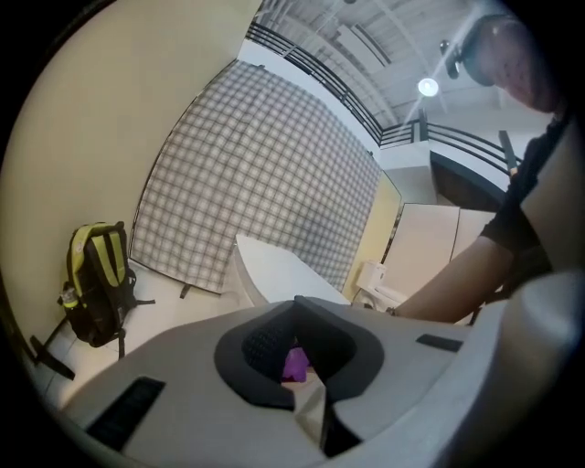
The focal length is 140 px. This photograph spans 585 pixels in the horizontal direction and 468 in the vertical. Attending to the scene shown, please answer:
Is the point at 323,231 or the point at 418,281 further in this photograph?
the point at 418,281

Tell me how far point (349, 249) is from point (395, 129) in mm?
3340

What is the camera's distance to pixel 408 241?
1.728 meters

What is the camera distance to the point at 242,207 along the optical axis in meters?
0.865

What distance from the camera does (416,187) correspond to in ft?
6.322

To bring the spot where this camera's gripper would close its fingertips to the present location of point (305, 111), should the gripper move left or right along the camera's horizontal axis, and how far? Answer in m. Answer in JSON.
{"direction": "right", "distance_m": 0.086}

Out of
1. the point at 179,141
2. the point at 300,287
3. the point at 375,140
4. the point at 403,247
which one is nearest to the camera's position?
the point at 300,287

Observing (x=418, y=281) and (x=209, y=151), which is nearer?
(x=209, y=151)

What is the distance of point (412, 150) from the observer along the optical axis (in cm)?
190.9

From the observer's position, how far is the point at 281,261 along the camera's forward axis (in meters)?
0.643

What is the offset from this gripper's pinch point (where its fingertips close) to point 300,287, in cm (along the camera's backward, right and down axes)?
(-32.9, 1.2, 12.7)

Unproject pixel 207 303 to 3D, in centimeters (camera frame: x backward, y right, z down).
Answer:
(-76.8, -57.0, 46.9)

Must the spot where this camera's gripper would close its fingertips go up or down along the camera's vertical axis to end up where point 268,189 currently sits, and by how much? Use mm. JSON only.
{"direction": "up", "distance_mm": 352}

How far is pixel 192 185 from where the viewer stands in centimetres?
72.6

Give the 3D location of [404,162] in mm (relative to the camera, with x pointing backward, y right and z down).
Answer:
(-2022, 2074, -1338)

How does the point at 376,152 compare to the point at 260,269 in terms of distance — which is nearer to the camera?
the point at 260,269

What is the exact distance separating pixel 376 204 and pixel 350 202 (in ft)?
1.638

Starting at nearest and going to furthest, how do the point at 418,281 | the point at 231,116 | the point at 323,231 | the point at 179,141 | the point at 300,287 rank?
the point at 300,287 → the point at 179,141 → the point at 231,116 → the point at 323,231 → the point at 418,281

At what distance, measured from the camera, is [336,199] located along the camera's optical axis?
1217mm

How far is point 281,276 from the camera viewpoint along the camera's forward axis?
0.468 metres

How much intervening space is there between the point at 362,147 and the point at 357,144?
0.271ft

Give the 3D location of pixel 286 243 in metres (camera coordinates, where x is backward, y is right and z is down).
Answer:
(-1.046, -0.059, 0.080)

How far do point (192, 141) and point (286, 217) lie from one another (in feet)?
2.764

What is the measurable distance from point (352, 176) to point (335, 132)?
454 millimetres

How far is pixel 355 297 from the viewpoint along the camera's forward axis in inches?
67.01

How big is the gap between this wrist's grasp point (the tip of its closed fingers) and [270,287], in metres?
0.267

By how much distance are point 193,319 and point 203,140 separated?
1.091 m
